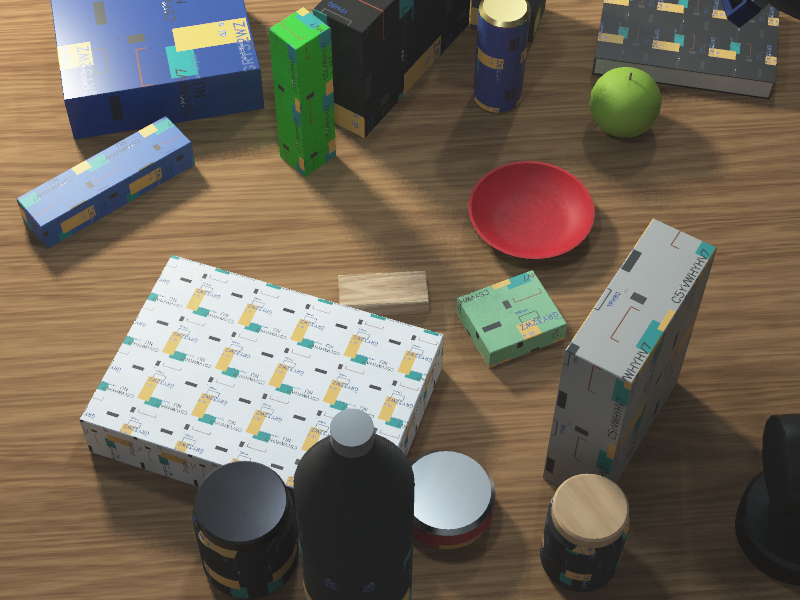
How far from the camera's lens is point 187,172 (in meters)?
1.54

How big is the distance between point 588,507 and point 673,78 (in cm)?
59.7

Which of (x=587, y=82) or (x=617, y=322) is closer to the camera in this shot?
(x=617, y=322)

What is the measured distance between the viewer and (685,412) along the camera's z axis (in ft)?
4.51

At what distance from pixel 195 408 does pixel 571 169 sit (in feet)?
1.62

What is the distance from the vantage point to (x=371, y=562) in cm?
107.7

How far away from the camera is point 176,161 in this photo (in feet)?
5.00

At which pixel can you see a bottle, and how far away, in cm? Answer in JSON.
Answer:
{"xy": [355, 514], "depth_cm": 103.2}

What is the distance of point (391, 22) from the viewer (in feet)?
4.89

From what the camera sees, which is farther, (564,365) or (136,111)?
(136,111)

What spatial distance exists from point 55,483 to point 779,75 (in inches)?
35.14

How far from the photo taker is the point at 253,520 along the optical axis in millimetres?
1190

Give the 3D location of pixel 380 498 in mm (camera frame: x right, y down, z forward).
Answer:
(-14, 139, 1033)

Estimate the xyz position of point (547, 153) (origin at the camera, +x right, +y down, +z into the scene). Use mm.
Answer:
(156, -155, 1561)

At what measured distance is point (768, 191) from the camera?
1.53 meters

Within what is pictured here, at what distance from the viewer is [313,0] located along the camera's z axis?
5.560ft

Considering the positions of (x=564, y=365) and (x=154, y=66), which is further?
(x=154, y=66)

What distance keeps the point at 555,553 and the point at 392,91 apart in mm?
573
